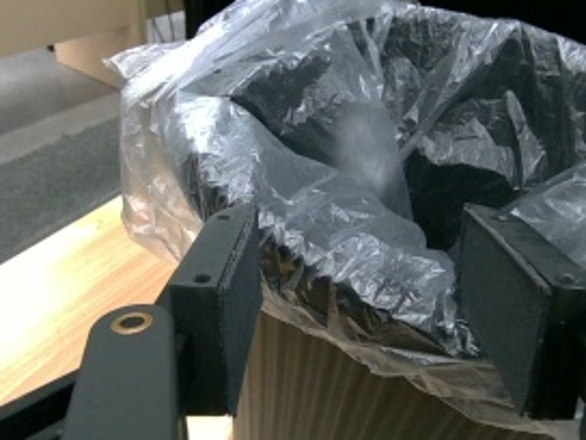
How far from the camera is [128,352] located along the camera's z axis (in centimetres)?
6.0

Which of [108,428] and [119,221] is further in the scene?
[119,221]

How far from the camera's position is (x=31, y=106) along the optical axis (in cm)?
193.5

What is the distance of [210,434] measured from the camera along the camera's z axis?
344 millimetres

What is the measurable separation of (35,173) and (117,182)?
0.27 m

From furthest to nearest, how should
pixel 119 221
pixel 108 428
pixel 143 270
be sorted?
pixel 119 221 > pixel 143 270 > pixel 108 428

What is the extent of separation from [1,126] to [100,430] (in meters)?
2.09

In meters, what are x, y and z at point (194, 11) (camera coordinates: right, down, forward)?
(-0.317, -0.678, 1.528)

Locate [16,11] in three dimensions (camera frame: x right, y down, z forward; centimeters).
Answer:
(-86.6, -65.3, 149.5)

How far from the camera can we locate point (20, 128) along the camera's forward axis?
5.935ft

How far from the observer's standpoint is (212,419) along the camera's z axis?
35.2cm

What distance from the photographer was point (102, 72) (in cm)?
214.0

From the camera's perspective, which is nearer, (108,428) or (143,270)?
(108,428)

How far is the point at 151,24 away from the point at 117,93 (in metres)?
0.33

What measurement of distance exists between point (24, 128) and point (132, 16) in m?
0.60

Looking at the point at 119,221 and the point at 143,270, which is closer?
the point at 143,270

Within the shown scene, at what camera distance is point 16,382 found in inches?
14.22

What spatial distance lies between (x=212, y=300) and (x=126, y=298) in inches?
15.32

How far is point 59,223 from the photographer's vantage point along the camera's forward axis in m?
1.44

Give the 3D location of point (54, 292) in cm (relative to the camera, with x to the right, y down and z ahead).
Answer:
(-21.1, 6.4, 42.8)

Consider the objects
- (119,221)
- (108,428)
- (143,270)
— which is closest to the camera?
(108,428)

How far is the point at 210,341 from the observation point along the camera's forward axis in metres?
0.07

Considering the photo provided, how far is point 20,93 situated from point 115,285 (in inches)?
76.32
